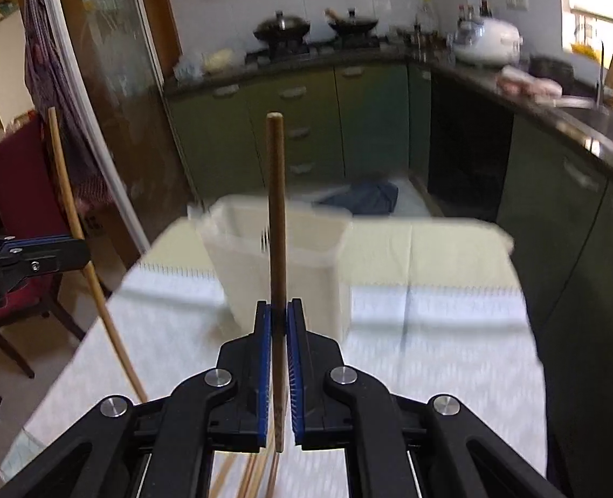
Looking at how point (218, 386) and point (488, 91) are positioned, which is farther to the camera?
point (488, 91)

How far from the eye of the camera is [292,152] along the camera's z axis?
5.803 feet

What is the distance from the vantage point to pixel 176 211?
1582 millimetres

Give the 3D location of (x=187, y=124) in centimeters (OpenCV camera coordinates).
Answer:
(-62.2, -65.9, 158.8)

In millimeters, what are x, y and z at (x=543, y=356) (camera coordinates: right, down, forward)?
(743, 339, 799)

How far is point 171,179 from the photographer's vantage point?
1.568m

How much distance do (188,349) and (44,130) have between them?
116.8 centimetres

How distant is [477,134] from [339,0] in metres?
1.344

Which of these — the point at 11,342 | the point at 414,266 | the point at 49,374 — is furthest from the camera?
the point at 11,342

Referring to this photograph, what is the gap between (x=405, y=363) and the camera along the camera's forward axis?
0.344 metres

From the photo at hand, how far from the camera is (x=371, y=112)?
1647mm

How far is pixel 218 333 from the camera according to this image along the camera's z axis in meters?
0.407

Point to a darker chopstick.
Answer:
(276, 199)

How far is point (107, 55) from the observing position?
94.7 cm

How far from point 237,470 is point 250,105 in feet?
5.306

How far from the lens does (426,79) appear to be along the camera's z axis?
1325mm

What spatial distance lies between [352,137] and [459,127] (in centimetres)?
69.6

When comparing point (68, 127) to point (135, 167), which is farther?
point (135, 167)
